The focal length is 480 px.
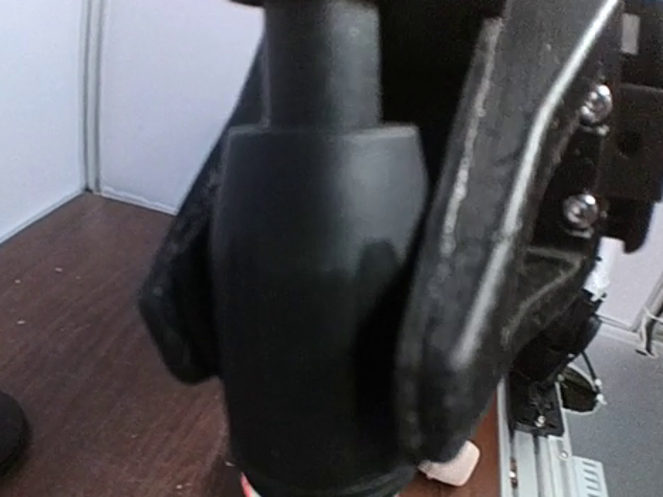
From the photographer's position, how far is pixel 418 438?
1.84 inches

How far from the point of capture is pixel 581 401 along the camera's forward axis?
0.517 meters

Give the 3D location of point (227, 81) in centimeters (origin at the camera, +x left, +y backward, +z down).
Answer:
(15.8, -69.6, -25.9)

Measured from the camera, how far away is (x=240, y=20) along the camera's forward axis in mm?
651

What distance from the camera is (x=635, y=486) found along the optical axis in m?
0.405

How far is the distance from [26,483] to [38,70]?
59.4 centimetres

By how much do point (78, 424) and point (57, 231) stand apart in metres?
0.378

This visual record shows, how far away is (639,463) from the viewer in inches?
17.15

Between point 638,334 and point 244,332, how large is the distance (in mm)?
834

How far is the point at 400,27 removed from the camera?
0.272 ft

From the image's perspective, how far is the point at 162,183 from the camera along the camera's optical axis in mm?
797

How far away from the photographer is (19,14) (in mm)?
529

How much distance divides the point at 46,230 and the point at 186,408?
41.3cm

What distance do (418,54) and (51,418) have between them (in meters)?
0.432

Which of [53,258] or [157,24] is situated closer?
[53,258]

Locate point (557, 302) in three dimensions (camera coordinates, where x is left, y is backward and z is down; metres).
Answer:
(-0.044, -0.086, 0.010)

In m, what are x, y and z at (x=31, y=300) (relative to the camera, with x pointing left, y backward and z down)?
(0.360, -0.494, 0.056)

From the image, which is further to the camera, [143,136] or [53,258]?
[143,136]

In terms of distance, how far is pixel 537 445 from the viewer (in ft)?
1.467

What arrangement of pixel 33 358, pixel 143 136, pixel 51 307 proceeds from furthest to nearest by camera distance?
pixel 143 136, pixel 51 307, pixel 33 358

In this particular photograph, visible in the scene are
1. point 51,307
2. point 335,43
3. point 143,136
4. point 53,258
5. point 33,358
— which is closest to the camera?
point 335,43

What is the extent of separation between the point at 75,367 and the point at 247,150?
469 millimetres

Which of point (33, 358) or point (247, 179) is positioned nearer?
point (247, 179)
